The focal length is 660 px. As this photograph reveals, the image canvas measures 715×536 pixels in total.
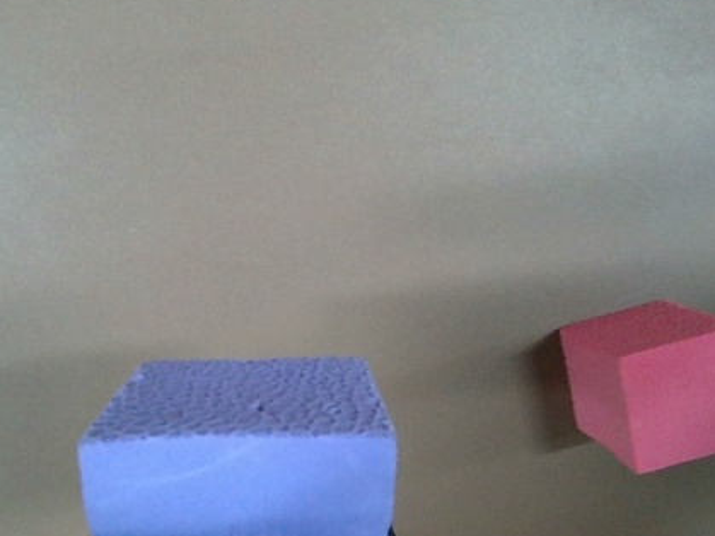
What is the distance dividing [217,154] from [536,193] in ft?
0.539

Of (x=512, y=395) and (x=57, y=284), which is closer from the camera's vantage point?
(x=57, y=284)

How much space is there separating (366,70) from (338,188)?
0.059 meters

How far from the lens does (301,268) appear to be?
0.340 m

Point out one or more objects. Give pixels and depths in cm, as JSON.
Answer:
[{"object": "purple block", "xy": [241, 482], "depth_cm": 12.3}]

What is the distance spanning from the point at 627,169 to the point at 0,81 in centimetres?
31.7

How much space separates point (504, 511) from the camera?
0.373m

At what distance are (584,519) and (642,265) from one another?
0.480ft

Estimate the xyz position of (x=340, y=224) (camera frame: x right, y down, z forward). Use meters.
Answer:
(-0.009, -0.022, 0.340)

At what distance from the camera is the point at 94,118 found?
0.316m

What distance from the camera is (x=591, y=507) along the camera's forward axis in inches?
14.96

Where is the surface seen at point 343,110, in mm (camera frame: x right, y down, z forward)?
(-8, -78, 334)

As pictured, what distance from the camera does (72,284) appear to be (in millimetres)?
323

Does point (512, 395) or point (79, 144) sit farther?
point (512, 395)

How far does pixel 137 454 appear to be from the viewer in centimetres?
11.9

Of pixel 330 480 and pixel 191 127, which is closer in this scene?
pixel 330 480

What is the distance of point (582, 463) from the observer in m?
0.376

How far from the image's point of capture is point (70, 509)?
0.336m
